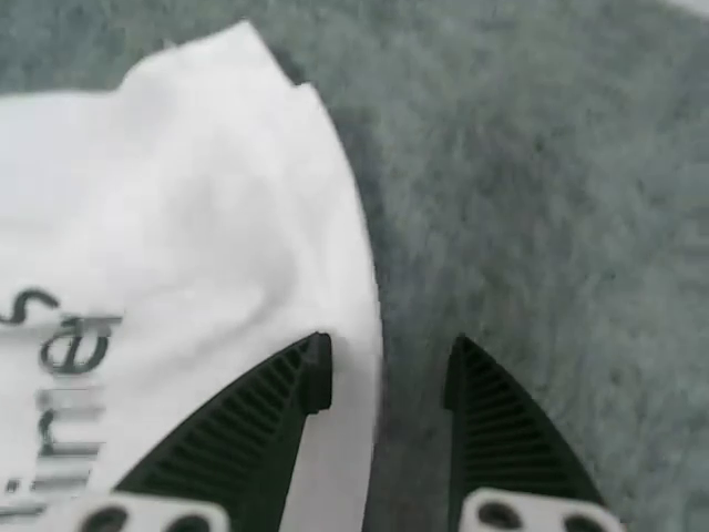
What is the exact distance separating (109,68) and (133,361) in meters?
0.077

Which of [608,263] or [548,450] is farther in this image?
[608,263]

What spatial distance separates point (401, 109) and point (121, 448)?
0.113 metres

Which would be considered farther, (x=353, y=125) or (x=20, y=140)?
(x=353, y=125)

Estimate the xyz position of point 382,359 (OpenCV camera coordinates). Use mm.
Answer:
(4, 24, 127)

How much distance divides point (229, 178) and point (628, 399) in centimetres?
12.6

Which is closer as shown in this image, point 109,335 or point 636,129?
point 109,335

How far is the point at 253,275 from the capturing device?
0.119 metres

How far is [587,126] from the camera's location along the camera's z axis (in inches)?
6.35

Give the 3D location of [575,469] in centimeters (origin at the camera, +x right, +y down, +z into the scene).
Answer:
(3.5, 3.4, 8.4)

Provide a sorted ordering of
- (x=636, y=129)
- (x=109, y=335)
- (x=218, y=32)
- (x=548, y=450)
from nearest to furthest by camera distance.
(x=548, y=450) → (x=109, y=335) → (x=218, y=32) → (x=636, y=129)

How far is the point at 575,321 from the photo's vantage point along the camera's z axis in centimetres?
14.5

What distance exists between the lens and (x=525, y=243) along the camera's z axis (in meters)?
0.147

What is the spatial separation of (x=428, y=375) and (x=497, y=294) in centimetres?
3.1

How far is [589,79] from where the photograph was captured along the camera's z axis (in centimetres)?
16.6

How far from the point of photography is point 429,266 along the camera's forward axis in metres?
0.138

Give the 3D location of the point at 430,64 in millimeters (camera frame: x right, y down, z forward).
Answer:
(20, -62, 153)

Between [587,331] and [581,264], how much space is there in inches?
0.79

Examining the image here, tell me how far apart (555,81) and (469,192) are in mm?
52

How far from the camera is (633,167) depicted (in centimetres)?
16.2

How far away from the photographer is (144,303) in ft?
0.370

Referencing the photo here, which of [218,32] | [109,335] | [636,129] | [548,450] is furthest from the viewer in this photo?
[636,129]

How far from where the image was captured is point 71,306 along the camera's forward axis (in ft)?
0.359
